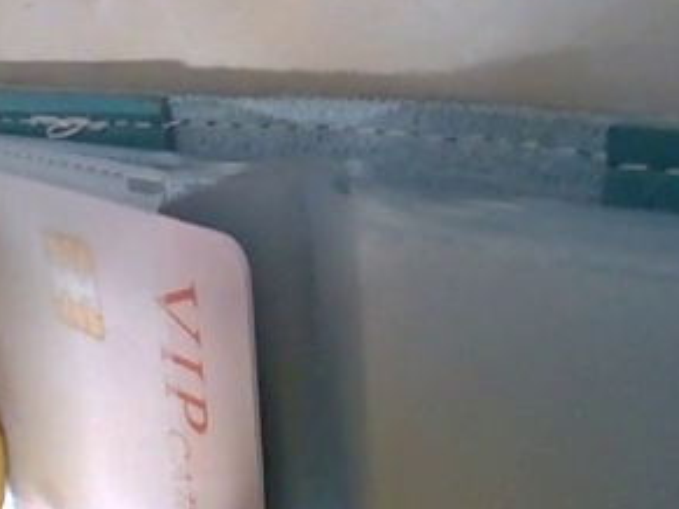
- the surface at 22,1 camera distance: 10cm
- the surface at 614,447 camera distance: 7cm
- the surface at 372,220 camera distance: 8cm
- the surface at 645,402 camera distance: 7cm
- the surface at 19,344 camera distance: 11cm
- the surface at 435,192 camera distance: 7cm
